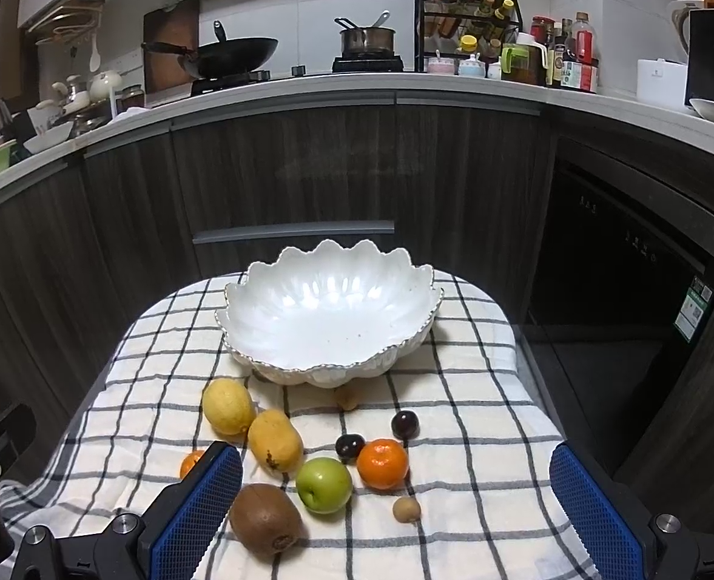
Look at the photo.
What's the z-distance of the checked cloth at [475, 523] from the camera? I need it in centimetres. Round it.

26cm

What's the z-distance of the empty white bowl at [329, 311] from the camera? I need it in centimetres. Round it.

54cm

What's the z-distance of the kiwi at [267, 519] from the camera? I need it in centimetres. Round it.

24cm

What's the z-distance of pixel [325, 471] from the camera? I need it in centimetres. Round it.

28cm

What's the z-distance of pixel [671, 469] from the camera? I need it in centimetres. Round it.

36cm

What's the z-distance of pixel [88, 221] from the camera? I need it in centimetres. Round it.

99cm

What is the distance between the camera and pixel [629, 409]? I need it in centimetres. Round it.

51cm

Compute the depth of pixel [440, 184] in camera coordinates. I need it in centimetres. Round it.

92cm

